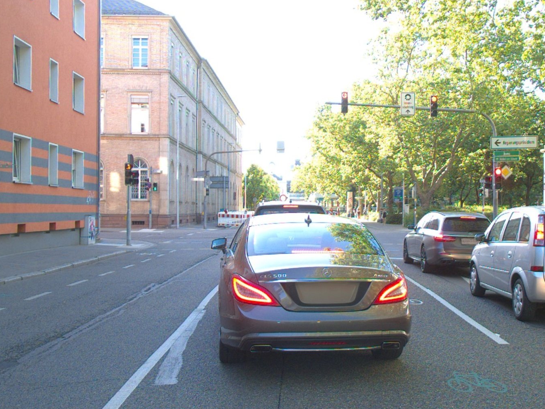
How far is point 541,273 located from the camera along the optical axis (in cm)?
879

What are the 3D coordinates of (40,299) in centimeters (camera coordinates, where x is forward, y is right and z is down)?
(1150, -396, 155)

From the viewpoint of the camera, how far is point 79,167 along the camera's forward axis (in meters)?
26.0

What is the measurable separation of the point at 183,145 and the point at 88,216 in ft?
78.7

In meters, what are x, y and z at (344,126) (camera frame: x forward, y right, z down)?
(73.03, 8.12, -8.29)

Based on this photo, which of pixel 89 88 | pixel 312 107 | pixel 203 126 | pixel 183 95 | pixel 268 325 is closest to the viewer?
pixel 268 325

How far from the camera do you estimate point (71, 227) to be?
80.3 feet

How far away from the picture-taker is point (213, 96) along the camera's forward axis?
6635cm

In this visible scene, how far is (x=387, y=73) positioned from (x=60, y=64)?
29.5 metres

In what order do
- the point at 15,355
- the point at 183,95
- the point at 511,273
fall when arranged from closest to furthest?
the point at 15,355
the point at 511,273
the point at 183,95

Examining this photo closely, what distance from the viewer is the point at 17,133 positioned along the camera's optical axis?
19921mm

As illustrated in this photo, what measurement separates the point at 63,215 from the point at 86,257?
458 cm

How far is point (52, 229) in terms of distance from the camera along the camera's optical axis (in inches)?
910

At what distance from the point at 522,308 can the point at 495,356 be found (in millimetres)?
2630

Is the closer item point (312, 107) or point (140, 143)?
point (140, 143)

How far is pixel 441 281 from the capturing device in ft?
45.7

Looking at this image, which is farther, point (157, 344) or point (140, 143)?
point (140, 143)

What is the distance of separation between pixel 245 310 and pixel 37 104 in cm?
1775

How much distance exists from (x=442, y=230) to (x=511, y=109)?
3406 centimetres

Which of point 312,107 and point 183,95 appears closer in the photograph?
point 183,95

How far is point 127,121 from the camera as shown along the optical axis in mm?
44860

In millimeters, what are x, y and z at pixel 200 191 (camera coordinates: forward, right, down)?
(57064, -6208, -1039)

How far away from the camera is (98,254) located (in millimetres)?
21213
